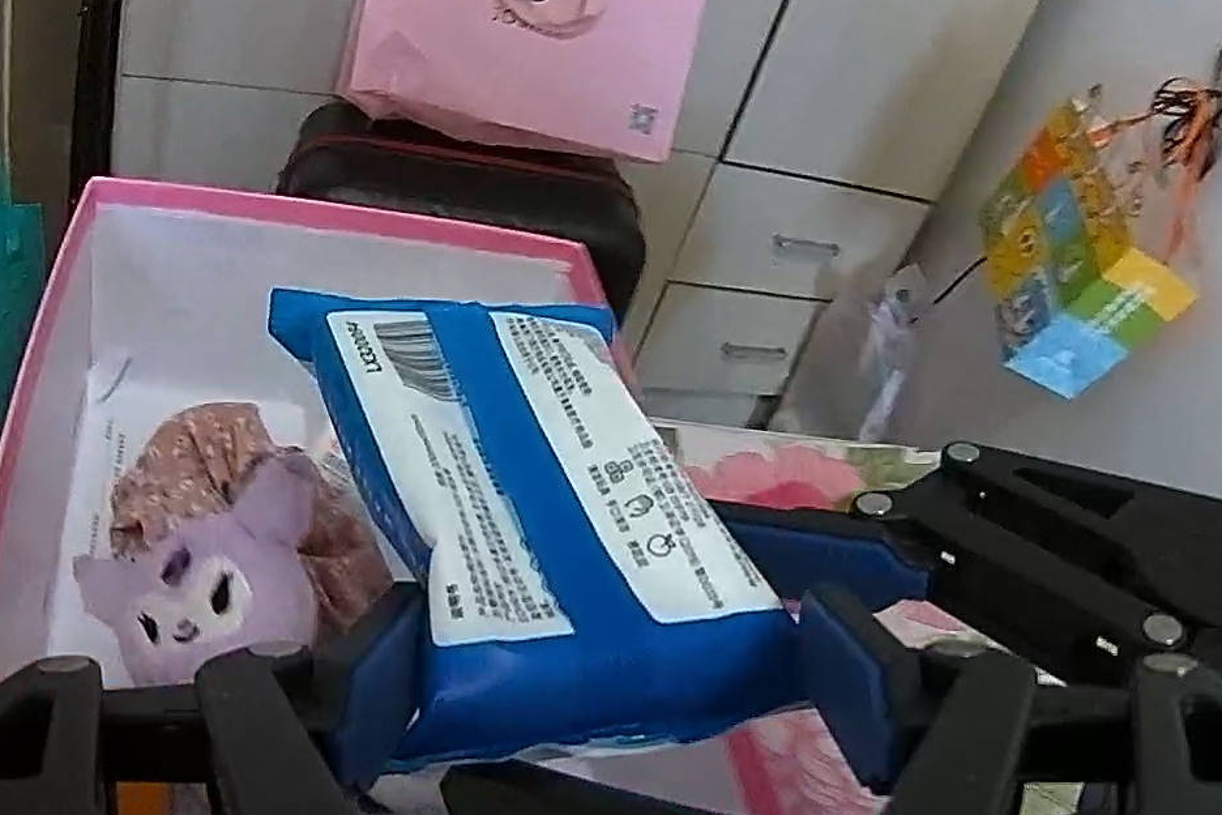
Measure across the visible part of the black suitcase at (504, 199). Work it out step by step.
Real size ≈ 36.0 cm
Endpoints: (301, 124), (646, 251)
Size in the image = √((646 − 301)² + (251 − 124)²) = 368 px
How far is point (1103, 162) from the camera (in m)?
0.875
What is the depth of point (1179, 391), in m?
0.846
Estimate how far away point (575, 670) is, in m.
0.138
